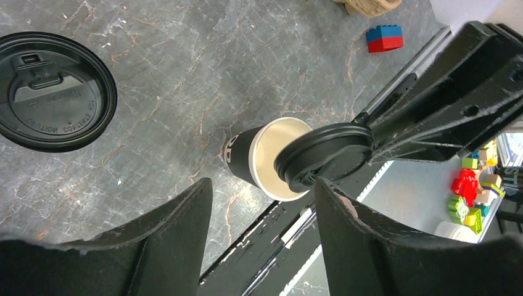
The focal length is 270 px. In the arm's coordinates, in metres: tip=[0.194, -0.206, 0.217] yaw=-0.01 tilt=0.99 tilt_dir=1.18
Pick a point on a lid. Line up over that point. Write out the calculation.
Lid: at (57, 81)
Spot straight below the gripper: (180, 165)
Error right in the image ~ -0.115 m
Error up in the image ~ 0.078 m
Image right, in the arm's axes = (cos(yaw), sin(yaw)) = (cos(-0.01), sin(-0.01)) = (1.000, -0.010)
Image up, in the arm's axes = (-sin(yaw), cos(yaw)) = (0.010, 1.000)
Move = error right * image right + error up * image up = -0.115 * (1.000, -0.010) + 0.078 * (0.010, 1.000) = (-0.114, 0.079) m
Target = tip + move = (0.194, -0.206) + (-0.114, 0.079) = (0.080, -0.127) m
Length of the move = sqrt((-0.114)**2 + 0.079**2) = 0.139 m
Lined up to begin with (within 0.02 m)? 0.139 >= 0.02, so no
